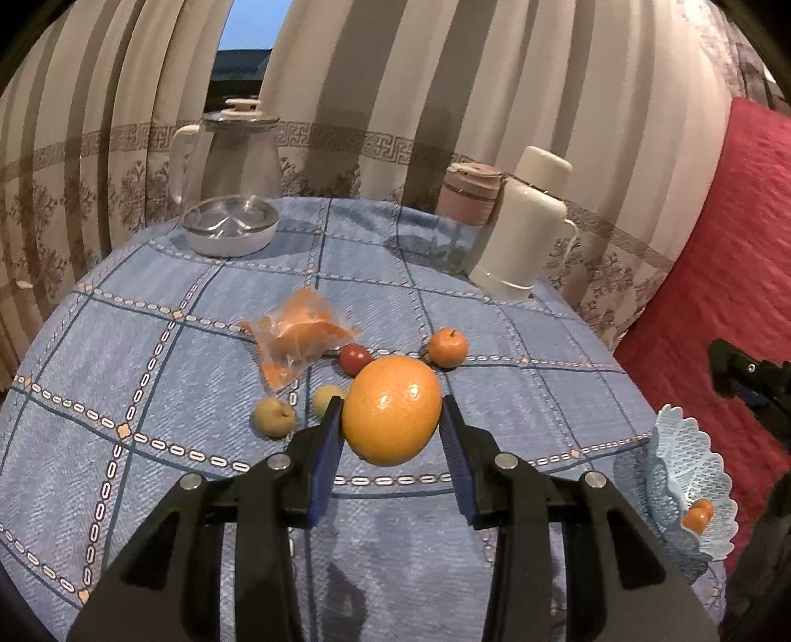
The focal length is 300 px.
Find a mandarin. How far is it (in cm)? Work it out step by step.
Position in the image: (448, 347)
Edges: (438, 366), (457, 330)
Size in the image = sqrt((457 - 438)**2 + (366 - 330)**2) = 41 px
Real size ~ 4.0 cm
Distance = focal length * real size / size in the image = 300 * 4.0 / 41 = 29.3 cm
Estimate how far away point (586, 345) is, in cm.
41.5
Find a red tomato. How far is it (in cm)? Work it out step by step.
Position in the image: (355, 358)
Edges: (340, 369), (364, 346)
Size in the image = sqrt((364 - 340)**2 + (369 - 346)**2) = 33 px
Real size ~ 2.8 cm
Distance = focal length * real size / size in the image = 300 * 2.8 / 33 = 25.5 cm
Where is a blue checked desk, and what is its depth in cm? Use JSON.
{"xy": [149, 376], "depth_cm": 18.4}
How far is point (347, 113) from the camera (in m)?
0.475
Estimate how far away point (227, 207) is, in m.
0.383
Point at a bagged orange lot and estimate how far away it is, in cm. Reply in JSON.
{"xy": [297, 334], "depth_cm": 23.2}
